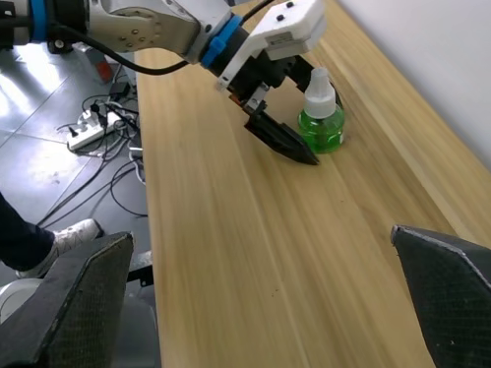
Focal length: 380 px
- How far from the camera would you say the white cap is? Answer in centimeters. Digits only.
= 34.1
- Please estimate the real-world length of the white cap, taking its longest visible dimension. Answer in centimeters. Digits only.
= 4.4
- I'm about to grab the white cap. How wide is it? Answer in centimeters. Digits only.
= 2.6
